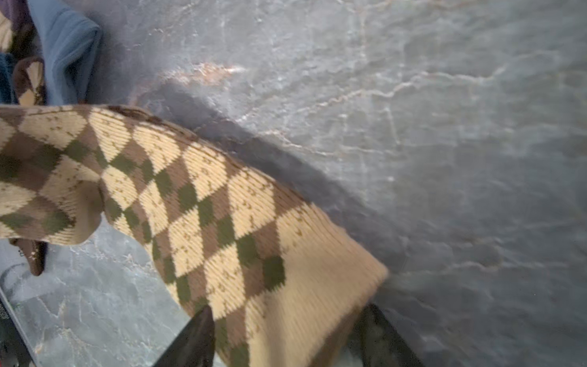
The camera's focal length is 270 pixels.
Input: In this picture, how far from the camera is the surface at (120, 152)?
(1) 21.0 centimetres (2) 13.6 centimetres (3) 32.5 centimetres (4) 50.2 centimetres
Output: (2) 13.6 centimetres
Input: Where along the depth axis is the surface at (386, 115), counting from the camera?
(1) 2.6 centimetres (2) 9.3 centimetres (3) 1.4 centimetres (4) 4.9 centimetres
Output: (2) 9.3 centimetres
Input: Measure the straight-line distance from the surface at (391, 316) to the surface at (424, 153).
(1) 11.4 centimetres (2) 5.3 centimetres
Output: (2) 5.3 centimetres
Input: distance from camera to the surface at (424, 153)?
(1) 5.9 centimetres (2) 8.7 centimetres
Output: (2) 8.7 centimetres
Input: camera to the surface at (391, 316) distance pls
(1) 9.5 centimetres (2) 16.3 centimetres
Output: (1) 9.5 centimetres
